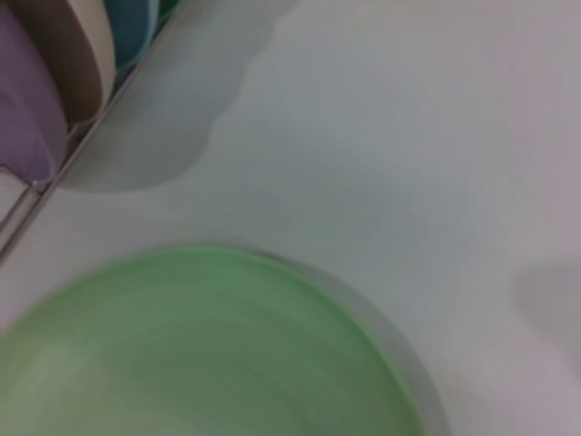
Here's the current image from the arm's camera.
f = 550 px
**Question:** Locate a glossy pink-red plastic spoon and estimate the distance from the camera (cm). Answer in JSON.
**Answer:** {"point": null, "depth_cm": null}

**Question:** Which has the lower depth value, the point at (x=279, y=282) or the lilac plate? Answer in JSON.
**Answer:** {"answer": "lilac plate"}

